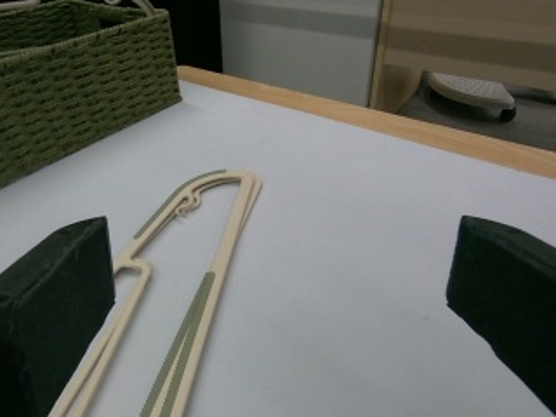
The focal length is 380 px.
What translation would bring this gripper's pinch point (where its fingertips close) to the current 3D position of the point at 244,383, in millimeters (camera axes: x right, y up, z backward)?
(-19, -97, -110)

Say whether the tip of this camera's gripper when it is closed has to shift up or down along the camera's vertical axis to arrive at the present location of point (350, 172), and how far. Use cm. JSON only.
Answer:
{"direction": "up", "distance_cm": 4.3}

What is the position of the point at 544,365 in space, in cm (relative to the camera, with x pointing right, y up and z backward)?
(5.2, -3.1, -7.8)

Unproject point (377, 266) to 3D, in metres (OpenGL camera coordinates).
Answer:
(0.075, -0.044, -0.293)

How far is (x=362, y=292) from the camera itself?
27.4cm

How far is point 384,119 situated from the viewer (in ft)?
1.715

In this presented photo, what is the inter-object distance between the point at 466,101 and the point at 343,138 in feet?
5.009

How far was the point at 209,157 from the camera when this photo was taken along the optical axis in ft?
1.382

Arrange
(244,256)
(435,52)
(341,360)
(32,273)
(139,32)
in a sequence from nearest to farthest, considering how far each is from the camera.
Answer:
1. (32,273)
2. (341,360)
3. (244,256)
4. (139,32)
5. (435,52)

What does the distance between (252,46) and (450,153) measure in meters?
1.427

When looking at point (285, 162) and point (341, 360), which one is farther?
point (285, 162)

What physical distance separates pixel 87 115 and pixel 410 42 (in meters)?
1.266

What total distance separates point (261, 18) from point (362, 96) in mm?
528

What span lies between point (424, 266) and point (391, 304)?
4.7 cm

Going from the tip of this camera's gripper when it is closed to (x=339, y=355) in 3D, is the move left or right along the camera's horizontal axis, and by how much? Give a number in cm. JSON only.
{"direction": "right", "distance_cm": 3.9}

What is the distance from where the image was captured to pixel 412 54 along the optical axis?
4.585 ft

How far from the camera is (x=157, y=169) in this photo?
40.5 centimetres

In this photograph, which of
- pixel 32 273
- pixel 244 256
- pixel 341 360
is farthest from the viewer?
pixel 244 256

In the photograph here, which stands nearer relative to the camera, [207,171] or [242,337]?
[242,337]

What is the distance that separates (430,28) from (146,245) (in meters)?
1.348

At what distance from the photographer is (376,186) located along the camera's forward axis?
1.220 ft

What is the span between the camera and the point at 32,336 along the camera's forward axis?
5.8 cm

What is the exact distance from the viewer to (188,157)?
422 millimetres

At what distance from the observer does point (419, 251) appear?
305mm

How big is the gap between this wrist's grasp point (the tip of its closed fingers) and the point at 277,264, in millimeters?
187

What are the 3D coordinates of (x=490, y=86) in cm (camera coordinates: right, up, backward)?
(94.0, 54.4, -175.0)

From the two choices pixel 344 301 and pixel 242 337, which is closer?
pixel 242 337
